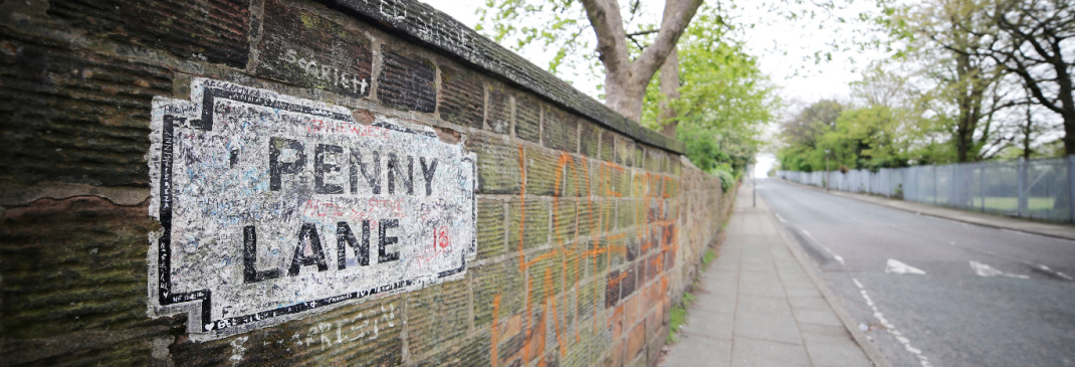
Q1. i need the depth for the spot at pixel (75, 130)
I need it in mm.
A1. 1058 mm.

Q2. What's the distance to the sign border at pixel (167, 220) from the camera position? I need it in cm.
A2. 114.6 cm.

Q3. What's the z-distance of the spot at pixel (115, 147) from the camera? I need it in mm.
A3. 1097 mm.

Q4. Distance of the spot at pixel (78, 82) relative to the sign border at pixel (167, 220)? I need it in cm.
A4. 32.3 cm.

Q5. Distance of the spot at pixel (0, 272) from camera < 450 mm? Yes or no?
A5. No.

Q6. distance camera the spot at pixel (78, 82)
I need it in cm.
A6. 105.8 cm.

